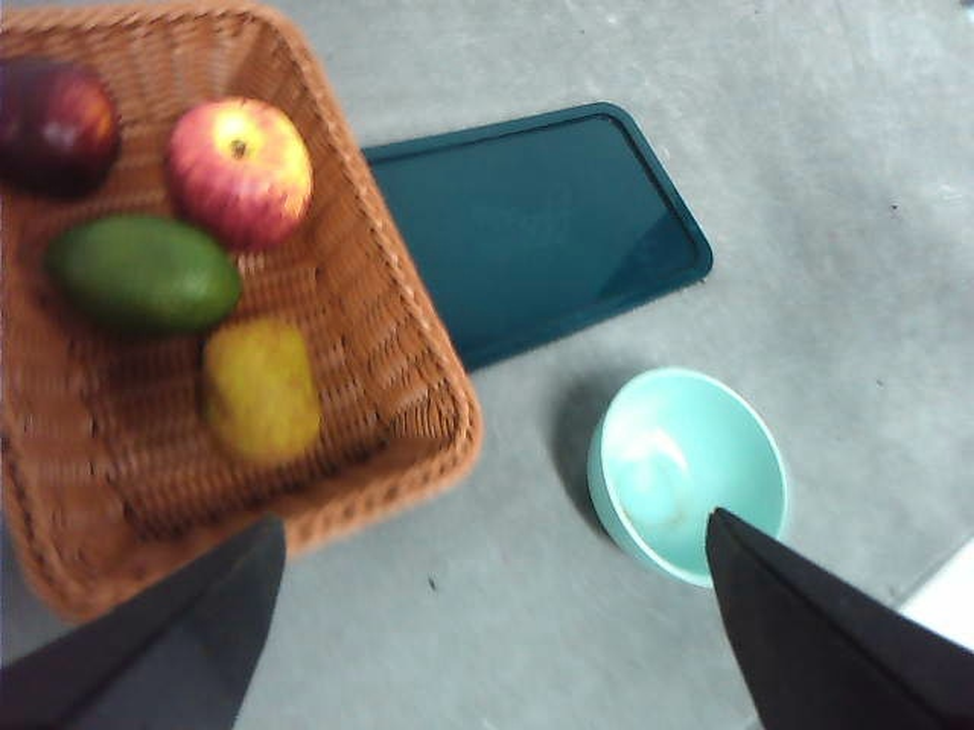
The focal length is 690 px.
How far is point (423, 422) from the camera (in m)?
0.358
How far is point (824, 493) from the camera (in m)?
0.483
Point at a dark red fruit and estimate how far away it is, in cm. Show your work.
Pixel: (54, 123)
Edge pixels: (59, 61), (59, 193)
Span in pixels = 193 - 61 = 132 px
Real span ≈ 6.3 cm
Depth = focal length × real span / span in pixels = 690 × 6.3 / 132 = 32.9 cm
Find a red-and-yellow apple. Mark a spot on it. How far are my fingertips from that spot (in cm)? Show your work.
Where the fingertips would meet: pixel (504, 531), depth ≈ 12.3 cm
Red-and-yellow apple: pixel (239, 171), depth ≈ 33.5 cm
Forward = object depth - fingertip depth = 33.5 - 12.3 = 21.2 cm
Right of the fingertips ≈ -12.6 cm
Down from the fingertips ≈ -12.4 cm
Straight-line distance = √(forward² + right² + down²) = √(21.2² + (-12.6)² + (-12.4)²) = 27.6 cm
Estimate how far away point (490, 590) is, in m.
0.377
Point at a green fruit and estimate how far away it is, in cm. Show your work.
Pixel: (142, 276)
Edge pixels: (140, 332), (145, 215)
Span in pixels = √((145 - 140)² + (332 - 215)²) = 117 px
Real span ≈ 5.5 cm
Depth = focal length × real span / span in pixels = 690 × 5.5 / 117 = 32.4 cm
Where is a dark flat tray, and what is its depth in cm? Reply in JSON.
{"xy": [533, 221], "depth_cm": 48.1}
